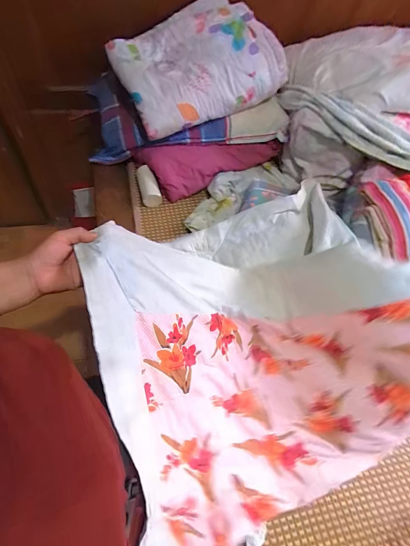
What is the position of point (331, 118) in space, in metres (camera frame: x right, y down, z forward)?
(0.335, -0.425, 0.865)

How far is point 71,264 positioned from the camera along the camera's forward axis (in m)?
0.406

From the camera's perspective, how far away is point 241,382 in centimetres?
63.1

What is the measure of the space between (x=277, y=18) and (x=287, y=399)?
4.193ft

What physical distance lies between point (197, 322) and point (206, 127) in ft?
2.155

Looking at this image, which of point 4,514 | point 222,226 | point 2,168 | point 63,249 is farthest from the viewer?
point 2,168

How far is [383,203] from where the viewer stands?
0.715 metres

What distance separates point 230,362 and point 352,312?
0.256 meters

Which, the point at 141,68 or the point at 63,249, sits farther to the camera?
the point at 141,68

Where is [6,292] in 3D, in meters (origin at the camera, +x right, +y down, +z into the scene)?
(-0.262, 0.026, 0.357)

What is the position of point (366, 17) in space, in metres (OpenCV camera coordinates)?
(0.573, -0.935, 1.170)

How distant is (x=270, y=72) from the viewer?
889 mm

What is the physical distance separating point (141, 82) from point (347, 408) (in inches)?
39.40

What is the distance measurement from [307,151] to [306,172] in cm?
5.8

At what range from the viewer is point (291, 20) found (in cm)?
113.4

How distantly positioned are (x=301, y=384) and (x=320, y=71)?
85.5 centimetres

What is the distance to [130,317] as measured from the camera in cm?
41.6

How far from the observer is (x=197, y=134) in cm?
92.2

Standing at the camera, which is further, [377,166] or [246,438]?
[377,166]

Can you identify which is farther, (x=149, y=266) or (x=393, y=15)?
(x=393, y=15)

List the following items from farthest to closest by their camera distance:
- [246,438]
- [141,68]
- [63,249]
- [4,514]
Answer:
[141,68] > [246,438] > [63,249] > [4,514]

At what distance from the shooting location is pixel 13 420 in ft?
0.673

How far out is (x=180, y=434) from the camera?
1.664 feet
